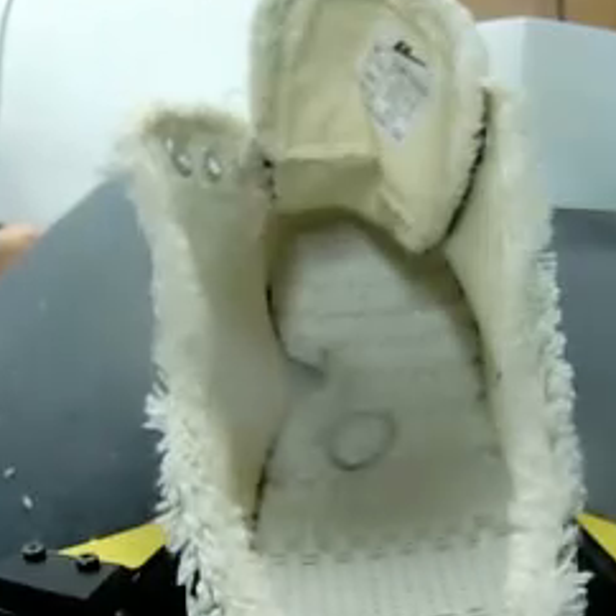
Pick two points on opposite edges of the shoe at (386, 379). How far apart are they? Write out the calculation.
Real size ≈ 7.4 cm
Opposite edges: (151, 404), (564, 361)
Apparent size = √((564 − 151)² + (404 − 361)²) = 415 px
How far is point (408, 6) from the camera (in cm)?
12.9
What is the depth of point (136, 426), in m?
0.16
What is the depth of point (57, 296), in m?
0.25
